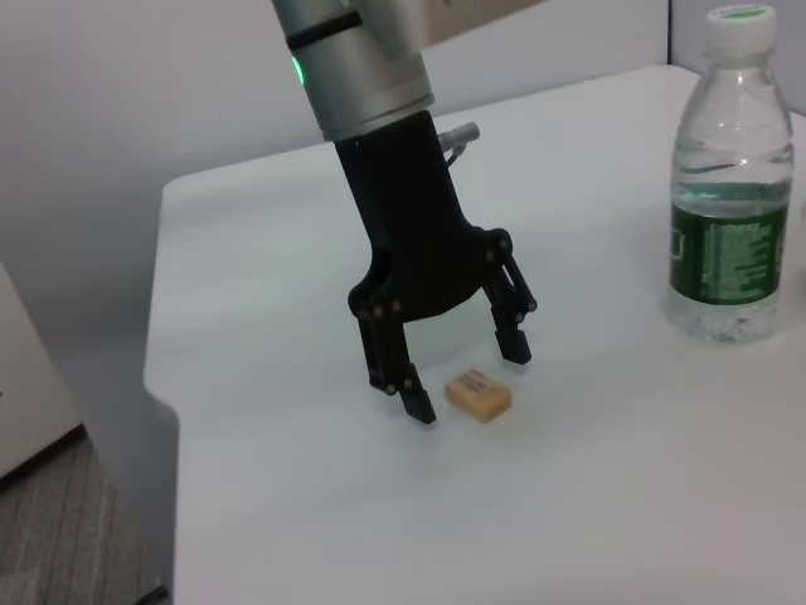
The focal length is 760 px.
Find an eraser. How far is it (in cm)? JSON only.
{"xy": [479, 393], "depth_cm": 42.1}
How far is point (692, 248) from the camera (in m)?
0.429
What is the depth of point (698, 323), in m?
0.449
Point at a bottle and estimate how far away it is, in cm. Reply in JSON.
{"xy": [732, 240], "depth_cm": 41.3}
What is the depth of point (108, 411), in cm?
98.1
